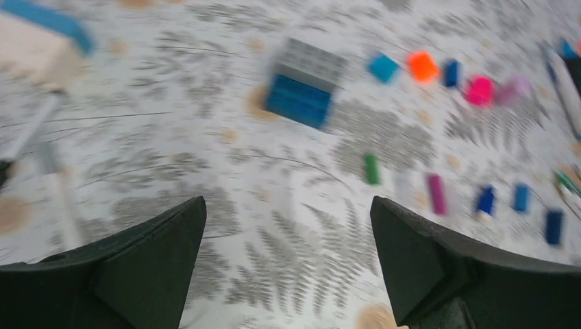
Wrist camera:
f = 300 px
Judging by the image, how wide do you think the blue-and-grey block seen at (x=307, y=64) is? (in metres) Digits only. 0.035
